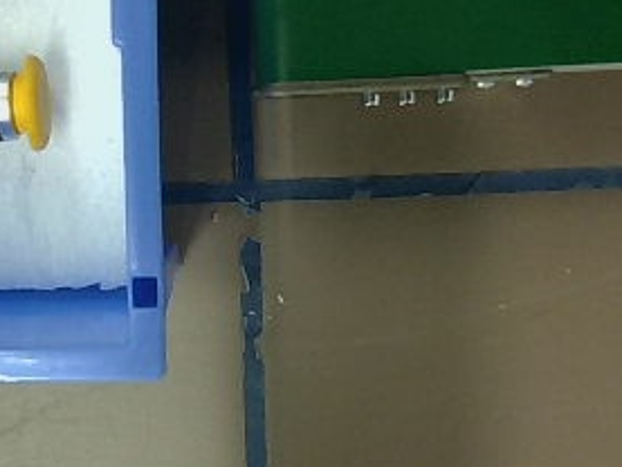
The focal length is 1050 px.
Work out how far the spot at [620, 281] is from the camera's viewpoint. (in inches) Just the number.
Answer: 19.7
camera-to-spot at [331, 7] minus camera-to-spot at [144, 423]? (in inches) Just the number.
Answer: -3.0
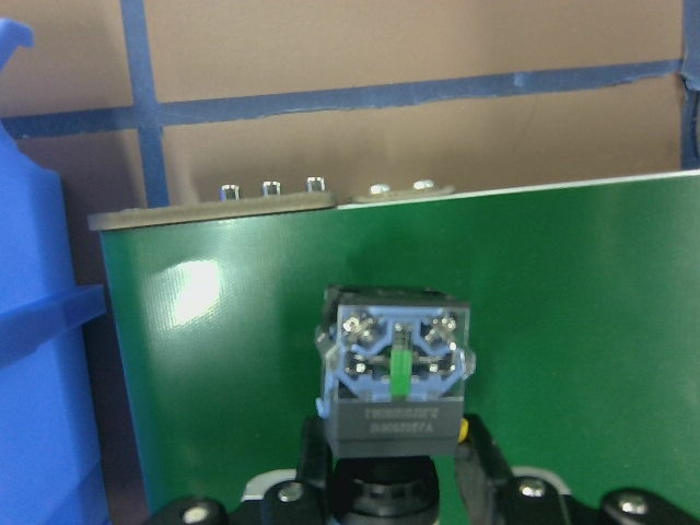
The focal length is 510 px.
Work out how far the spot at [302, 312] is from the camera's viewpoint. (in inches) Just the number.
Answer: 7.0
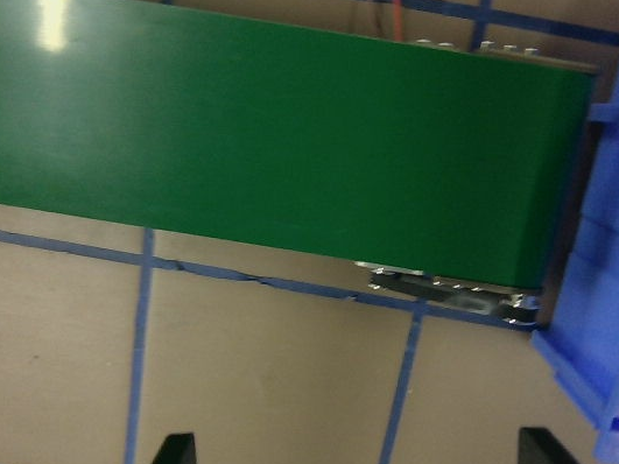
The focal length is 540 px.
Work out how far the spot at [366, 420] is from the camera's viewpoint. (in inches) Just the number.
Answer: 19.3
